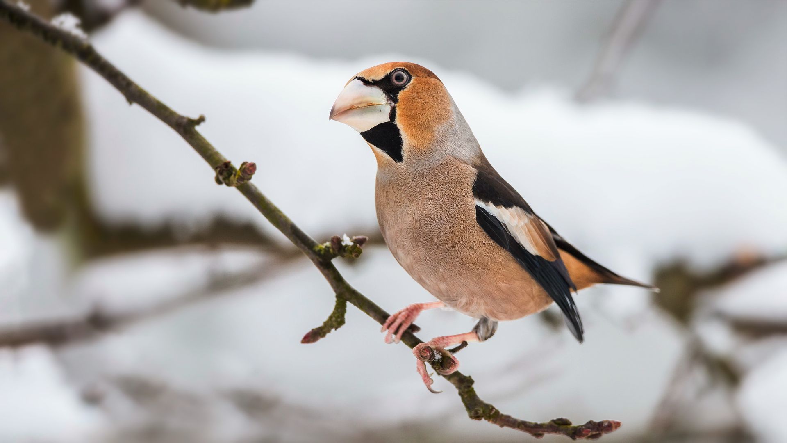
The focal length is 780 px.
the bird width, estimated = 8 cm.
